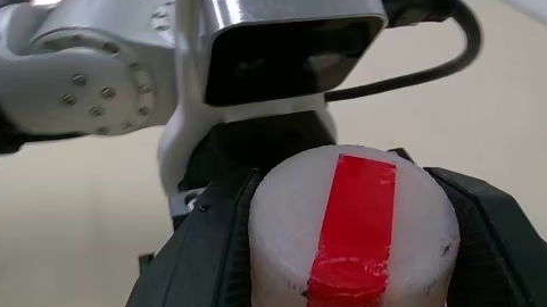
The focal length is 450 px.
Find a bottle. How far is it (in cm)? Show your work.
Location: (354, 230)
Edges: (253, 280), (450, 278)
Size in the image = √((450 - 253)² + (280 - 278)²) = 197 px
Real size ≈ 3.4 cm
Distance from the camera = focal length × real size / size in the image = 450 × 3.4 / 197 = 7.8 cm
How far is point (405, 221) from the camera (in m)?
0.078
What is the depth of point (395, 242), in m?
0.074
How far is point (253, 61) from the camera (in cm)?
10.3
